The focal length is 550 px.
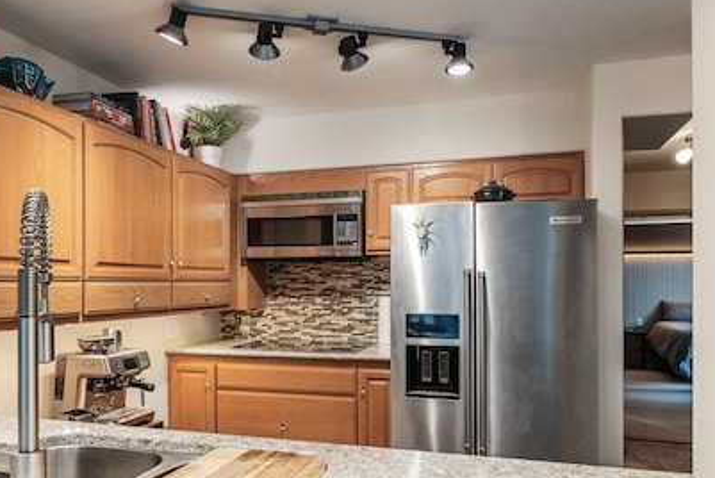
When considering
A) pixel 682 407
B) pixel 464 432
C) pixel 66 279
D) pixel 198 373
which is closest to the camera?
pixel 66 279

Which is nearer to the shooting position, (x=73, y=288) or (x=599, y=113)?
(x=73, y=288)

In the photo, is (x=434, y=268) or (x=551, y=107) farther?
(x=551, y=107)

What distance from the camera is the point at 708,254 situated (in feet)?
3.31

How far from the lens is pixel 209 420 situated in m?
3.11

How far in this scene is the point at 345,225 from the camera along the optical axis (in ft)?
11.1

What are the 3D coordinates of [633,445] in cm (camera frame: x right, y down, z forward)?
(199, 149, 390)

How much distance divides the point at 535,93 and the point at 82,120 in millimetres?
2393

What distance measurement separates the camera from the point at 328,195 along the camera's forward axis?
11.2 feet

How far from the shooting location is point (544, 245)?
2.61 meters

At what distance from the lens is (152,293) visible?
2609 millimetres

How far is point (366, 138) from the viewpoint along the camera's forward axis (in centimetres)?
350

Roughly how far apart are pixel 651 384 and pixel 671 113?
256cm

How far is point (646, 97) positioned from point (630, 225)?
2580 millimetres

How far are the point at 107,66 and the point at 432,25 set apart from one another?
1615mm

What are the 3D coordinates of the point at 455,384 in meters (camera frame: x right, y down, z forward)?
(0.48, 0.72, 2.65)

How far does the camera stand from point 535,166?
10.5 ft

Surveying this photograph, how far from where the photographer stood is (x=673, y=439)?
3.91 metres

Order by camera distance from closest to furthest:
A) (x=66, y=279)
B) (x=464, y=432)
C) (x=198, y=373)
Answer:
(x=66, y=279) < (x=464, y=432) < (x=198, y=373)

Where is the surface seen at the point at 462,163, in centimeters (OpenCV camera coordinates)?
(62, -44, 330)

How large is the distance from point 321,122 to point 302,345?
1456 millimetres

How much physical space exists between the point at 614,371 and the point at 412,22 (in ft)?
6.44

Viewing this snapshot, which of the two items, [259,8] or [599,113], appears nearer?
[259,8]
